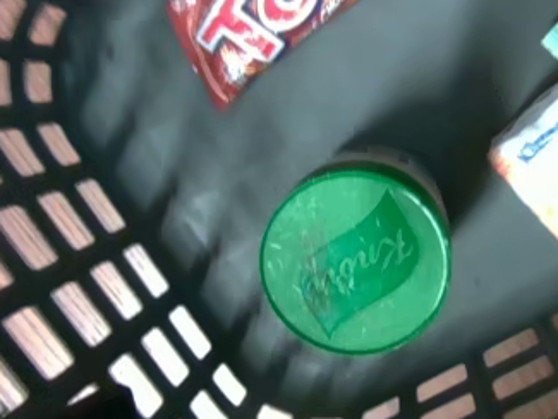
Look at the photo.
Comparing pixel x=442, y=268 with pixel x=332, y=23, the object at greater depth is pixel x=332, y=23.
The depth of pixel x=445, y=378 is 25.1 centimeters.
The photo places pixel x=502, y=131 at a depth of 23.8 centimeters.
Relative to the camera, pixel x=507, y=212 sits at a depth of 24.9 centimeters.
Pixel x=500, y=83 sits 23.9 centimeters from the camera.
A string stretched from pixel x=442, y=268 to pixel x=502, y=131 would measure 9.3 centimeters.
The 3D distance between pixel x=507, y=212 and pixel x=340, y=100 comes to 9.4 centimeters.
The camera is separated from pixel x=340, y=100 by 25.9 centimeters.
